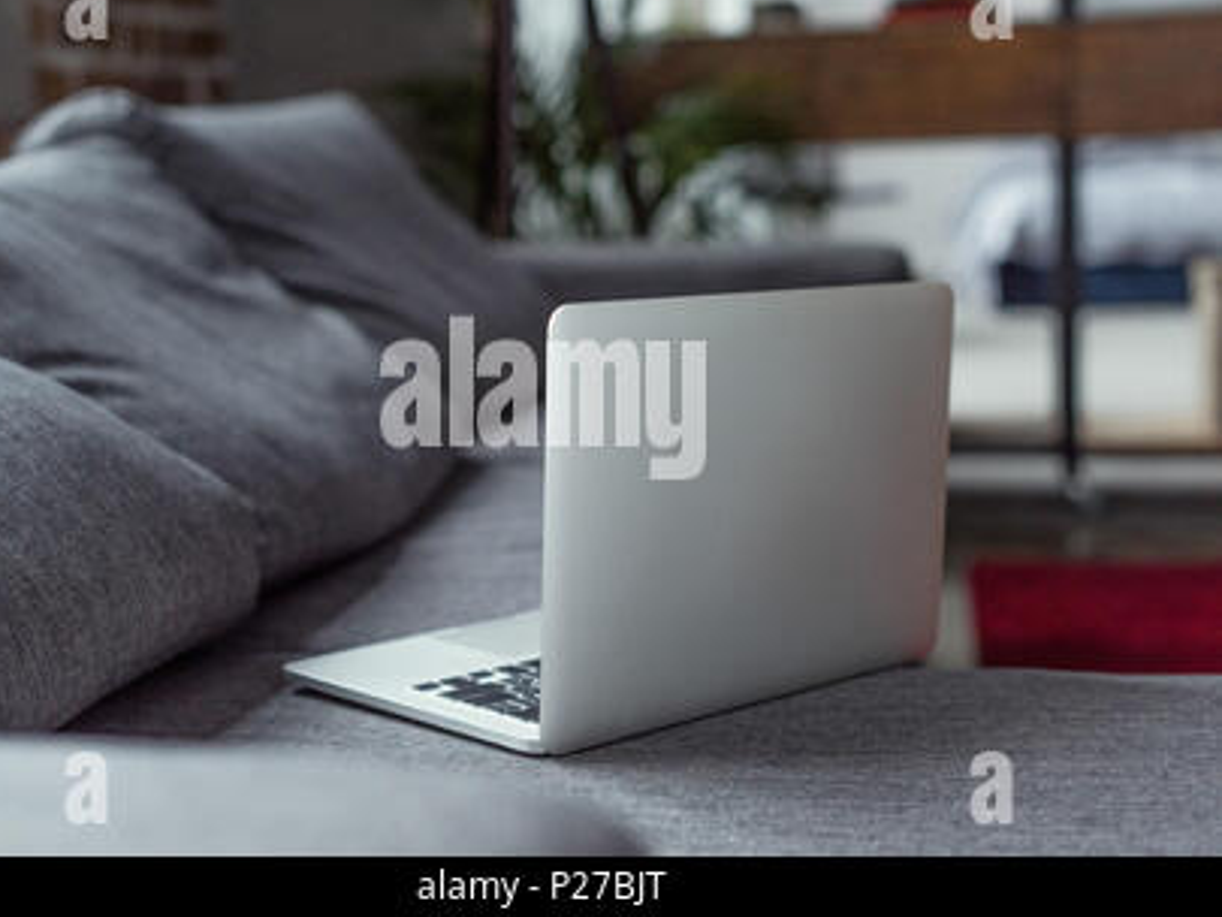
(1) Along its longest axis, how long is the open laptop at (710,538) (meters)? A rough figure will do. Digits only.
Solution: 0.4
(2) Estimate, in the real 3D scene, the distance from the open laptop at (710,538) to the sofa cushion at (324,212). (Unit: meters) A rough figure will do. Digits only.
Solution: 1.0
